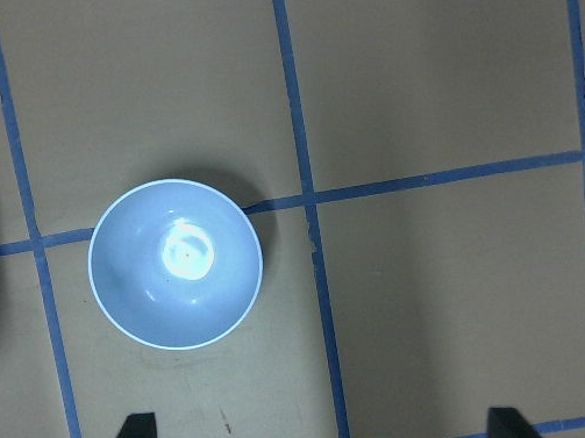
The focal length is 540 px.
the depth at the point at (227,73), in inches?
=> 18.3 in.
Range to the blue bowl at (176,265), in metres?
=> 0.473 m.
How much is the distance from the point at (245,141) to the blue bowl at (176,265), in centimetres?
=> 12.6 cm.
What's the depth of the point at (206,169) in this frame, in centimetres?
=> 47.3 cm.
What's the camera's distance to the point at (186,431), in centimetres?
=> 48.9 cm.
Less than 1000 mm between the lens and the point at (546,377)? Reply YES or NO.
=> YES.
